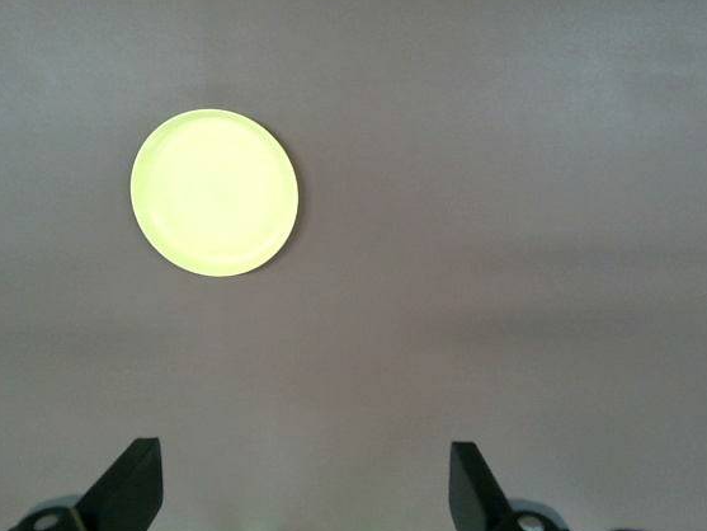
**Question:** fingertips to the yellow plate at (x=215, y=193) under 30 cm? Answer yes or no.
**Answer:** no

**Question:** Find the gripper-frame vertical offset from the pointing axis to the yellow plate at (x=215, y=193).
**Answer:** up 10.6 cm

